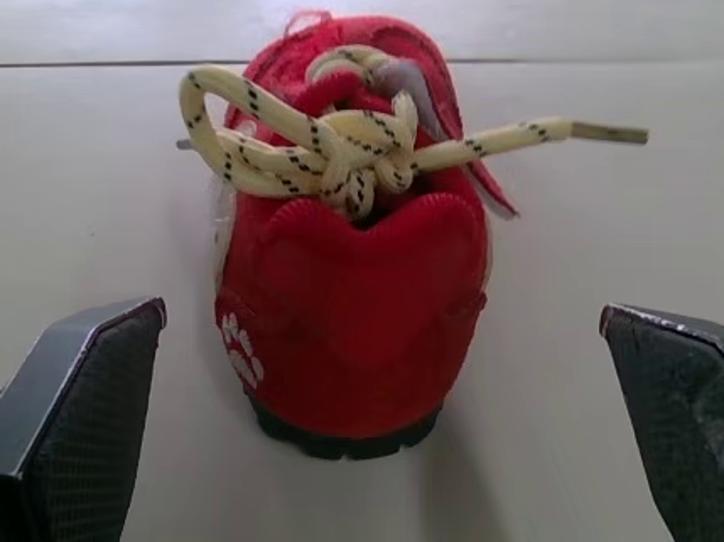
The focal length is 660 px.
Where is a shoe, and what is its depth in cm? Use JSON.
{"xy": [353, 242], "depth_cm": 9.9}
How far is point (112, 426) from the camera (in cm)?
8.0
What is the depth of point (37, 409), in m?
0.066
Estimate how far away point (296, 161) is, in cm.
10.0
